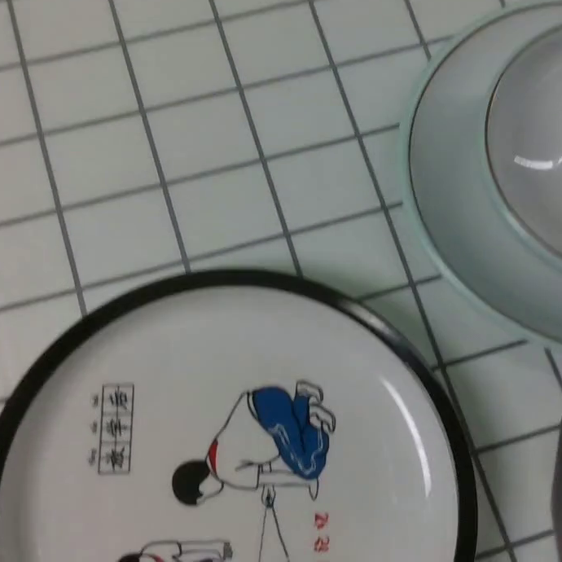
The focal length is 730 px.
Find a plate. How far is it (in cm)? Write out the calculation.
Position in the image: (226, 428)
Opposite edges: (0, 416), (455, 416)
Span in pixels = 455 - 0 = 455 px
Actual span ~ 17.7 cm
Depth = focal length * actual span / span in pixels = 730 * 17.7 / 455 = 28.4 cm
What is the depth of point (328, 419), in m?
0.305
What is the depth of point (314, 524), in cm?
29.5
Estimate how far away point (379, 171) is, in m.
0.347
